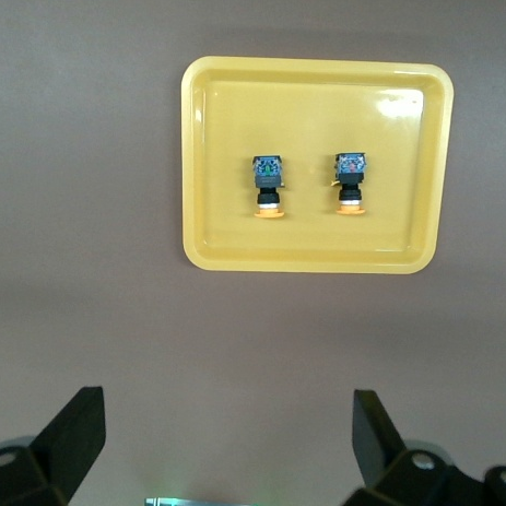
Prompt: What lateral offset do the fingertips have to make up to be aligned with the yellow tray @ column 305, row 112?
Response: 7.2 cm right

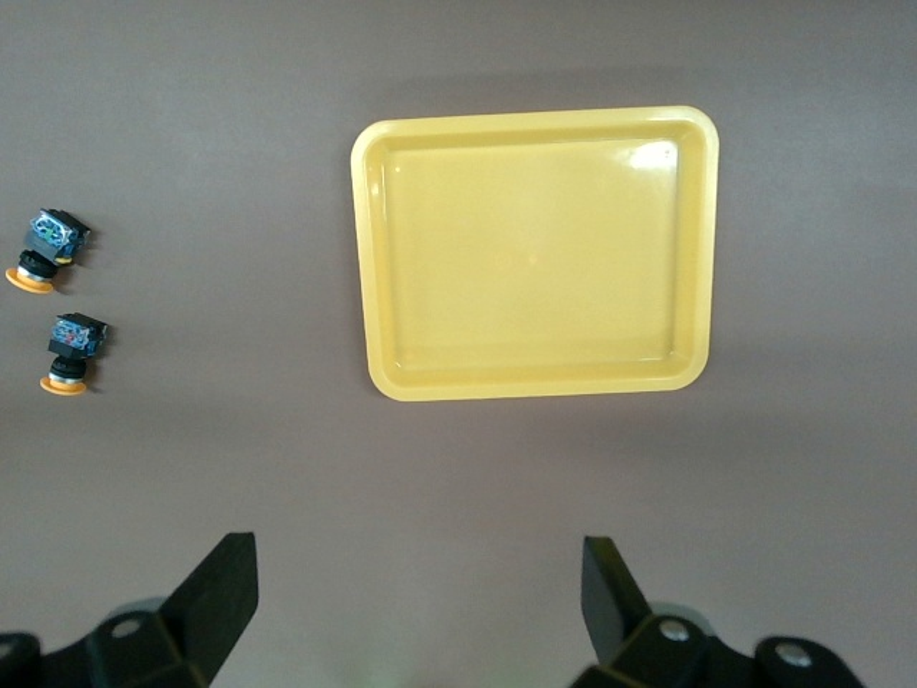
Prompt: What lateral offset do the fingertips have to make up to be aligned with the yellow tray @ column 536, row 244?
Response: 8.7 cm right

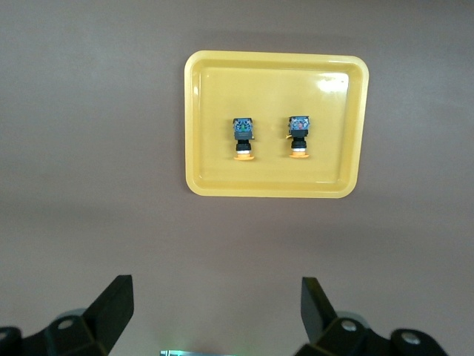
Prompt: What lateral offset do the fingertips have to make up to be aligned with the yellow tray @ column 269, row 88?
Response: 7.2 cm right

